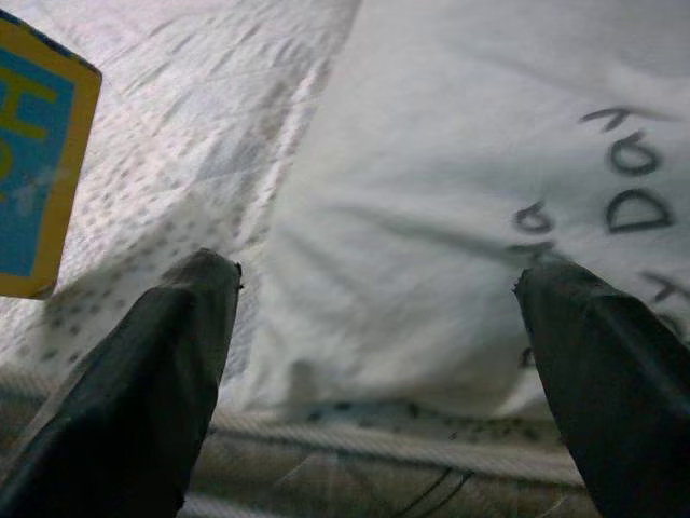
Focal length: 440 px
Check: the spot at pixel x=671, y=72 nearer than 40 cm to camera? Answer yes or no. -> yes
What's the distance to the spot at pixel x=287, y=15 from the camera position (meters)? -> 0.760 m
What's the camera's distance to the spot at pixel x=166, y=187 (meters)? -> 0.396 m
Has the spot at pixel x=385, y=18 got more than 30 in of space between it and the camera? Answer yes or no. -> no
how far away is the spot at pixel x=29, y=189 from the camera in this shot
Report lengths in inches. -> 11.0 in
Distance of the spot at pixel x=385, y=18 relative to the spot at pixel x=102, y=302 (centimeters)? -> 28.3 cm
